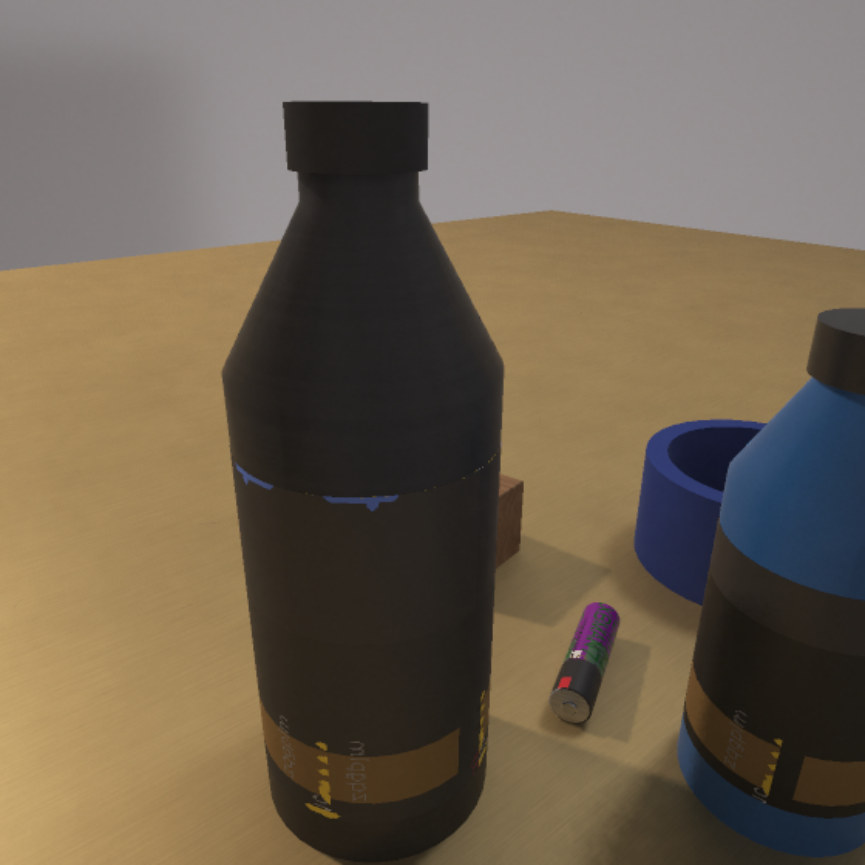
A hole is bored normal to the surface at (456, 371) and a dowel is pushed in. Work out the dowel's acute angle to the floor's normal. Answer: 62°
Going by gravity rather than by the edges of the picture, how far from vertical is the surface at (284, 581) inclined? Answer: 0°
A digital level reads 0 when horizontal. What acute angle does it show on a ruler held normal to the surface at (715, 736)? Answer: 0°
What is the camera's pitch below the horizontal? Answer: 24°
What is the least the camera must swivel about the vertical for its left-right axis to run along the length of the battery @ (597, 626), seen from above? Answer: 66°
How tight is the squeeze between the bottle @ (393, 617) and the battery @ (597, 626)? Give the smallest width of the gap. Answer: 2.5 cm
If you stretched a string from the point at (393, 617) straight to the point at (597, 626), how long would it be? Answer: 12.4 cm
